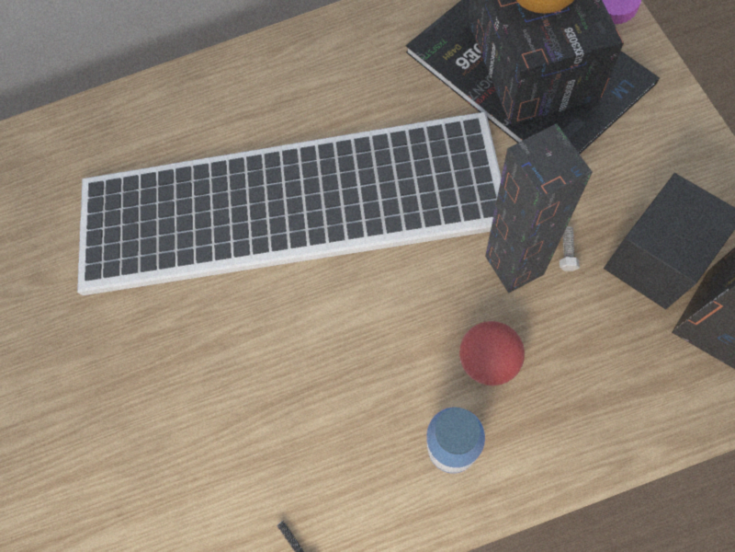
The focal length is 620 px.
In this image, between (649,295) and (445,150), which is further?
(445,150)

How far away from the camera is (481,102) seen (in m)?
0.651

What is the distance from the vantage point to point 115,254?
62.6 cm

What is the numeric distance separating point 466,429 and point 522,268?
17.1 centimetres

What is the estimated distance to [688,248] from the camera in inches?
20.15

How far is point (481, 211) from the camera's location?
1.987 feet

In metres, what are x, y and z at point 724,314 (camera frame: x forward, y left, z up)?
(0.481, -0.276, -0.029)

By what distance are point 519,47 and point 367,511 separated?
0.434 metres

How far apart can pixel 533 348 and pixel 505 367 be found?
64mm

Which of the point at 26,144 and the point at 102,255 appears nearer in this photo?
the point at 102,255

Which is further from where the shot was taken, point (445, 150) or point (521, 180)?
point (445, 150)

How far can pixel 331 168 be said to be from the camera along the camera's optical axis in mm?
635

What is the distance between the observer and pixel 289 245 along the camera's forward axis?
61.4 cm

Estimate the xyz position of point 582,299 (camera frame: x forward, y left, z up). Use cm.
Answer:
(58.0, -20.0, -2.2)

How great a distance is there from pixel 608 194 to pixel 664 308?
0.124m

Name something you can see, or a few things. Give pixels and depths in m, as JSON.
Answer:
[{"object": "box", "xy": [534, 205], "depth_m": 0.425}, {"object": "keyboard", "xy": [288, 203], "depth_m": 0.626}, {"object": "bottle", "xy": [455, 440], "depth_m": 0.419}]

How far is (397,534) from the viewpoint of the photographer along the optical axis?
20.69 inches

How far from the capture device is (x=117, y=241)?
0.633m
